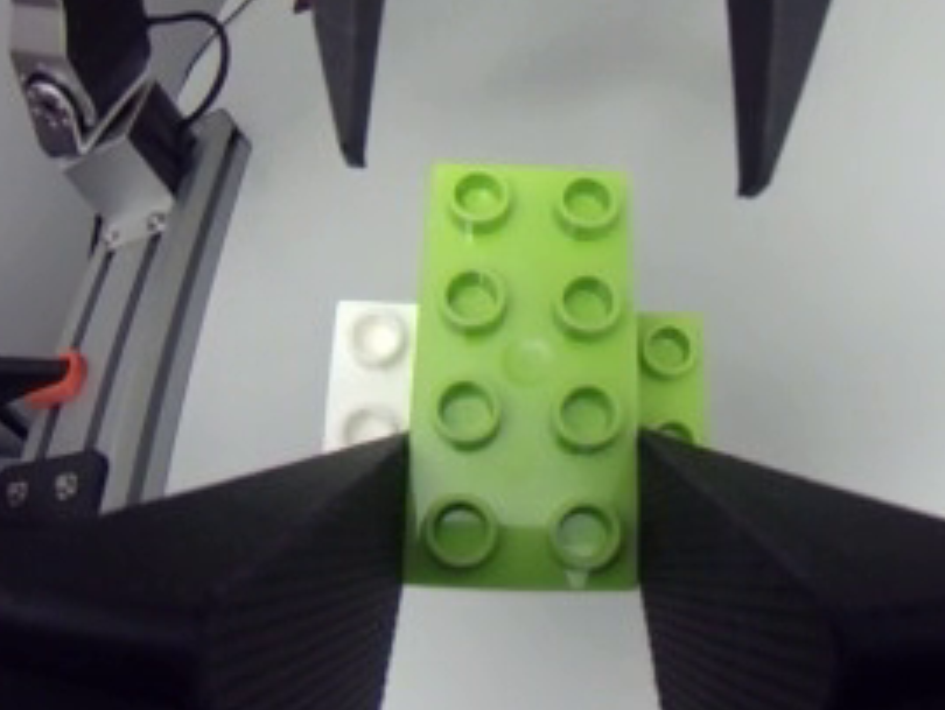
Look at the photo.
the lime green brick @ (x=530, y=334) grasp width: 33 mm
